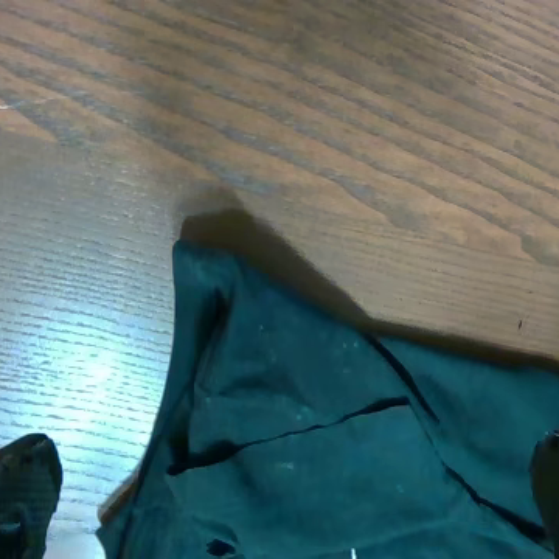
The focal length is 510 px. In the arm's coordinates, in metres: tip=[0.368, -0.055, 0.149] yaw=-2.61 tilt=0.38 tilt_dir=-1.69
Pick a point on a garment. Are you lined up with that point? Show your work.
Garment: at (347, 437)
Where the gripper would land: (222, 310)
Error right in the image ≈ 0.061 m
Error up in the image ≈ -0.067 m
Image right, in the arm's axes = (cos(yaw), sin(yaw)) = (cos(-2.61), sin(-2.61)) = (-0.862, -0.507)
Image up, in the arm's axes = (-sin(yaw), cos(yaw)) = (0.507, -0.862)
Move = error right × image right + error up × image up = 0.061 × (-0.862, -0.507) + (-0.067) × (0.507, -0.862) = (-0.087, 0.027) m
Target = tip + move = (0.368, -0.055) + (-0.087, 0.027) = (0.281, -0.028) m
Length of the move = √((-0.087)² + 0.027²) = 0.091 m
Lined up (within 0.02 m)? 0.091 ≥ 0.02, so no
